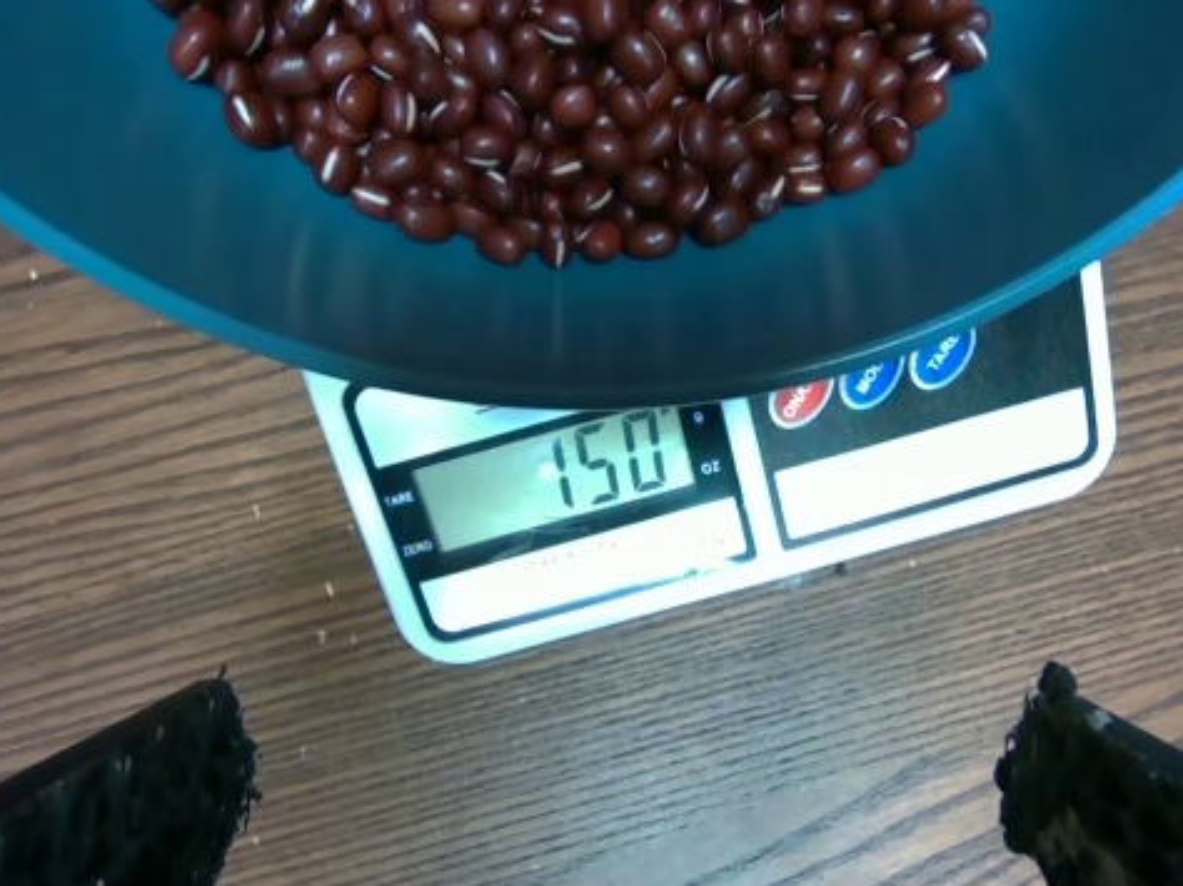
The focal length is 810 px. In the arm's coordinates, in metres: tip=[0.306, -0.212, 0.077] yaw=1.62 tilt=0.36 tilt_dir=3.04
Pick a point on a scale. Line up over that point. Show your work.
Scale: pixel (557, 520)
Where the gripper would land: (622, 576)
Offset right in the image ≈ -0.013 m
Offset up in the image ≈ 0.012 m
Image right, in the arm's axes = (cos(yaw), sin(yaw)) = (cos(1.62), sin(1.62)) = (-0.049, 0.999)
Image up, in the arm's axes = (-sin(yaw), cos(yaw)) = (-0.999, -0.049)
Move = offset right * image right + offset up * image up = -0.013 * (-0.049, 0.999) + 0.012 * (-0.999, -0.049) = (-0.011, -0.014) m
Goal = tip + move = (0.306, -0.212) + (-0.011, -0.014) = (0.295, -0.226) m
Distance to move = sqrt((-0.011)^2 + (-0.014)^2) = 0.018 m
Lined up before moving (within 0.02 m)? 0.018 < 0.02, so yes
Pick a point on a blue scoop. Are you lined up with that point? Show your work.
Blue scoop: pixel (21, 83)
Where the gripper would land: (622, 576)
Offset right in the image ≈ -0.065 m
Offset up in the image ≈ 0.070 m
Image right, in the arm's axes = (cos(yaw), sin(yaw)) = (cos(1.62), sin(1.62)) = (-0.049, 0.999)
Image up, in the arm's axes = (-sin(yaw), cos(yaw)) = (-0.999, -0.049)
Move = offset right * image right + offset up * image up = -0.065 * (-0.049, 0.999) + 0.070 * (-0.999, -0.049) = (-0.067, -0.068) m
Goal = tip + move = (0.306, -0.212) + (-0.067, -0.068) = (0.239, -0.280) m
Distance to move = sqrt((-0.067)^2 + (-0.068)^2) = 0.095 m
Lined up (within 0.02 m)? 0.095 >= 0.02, so no
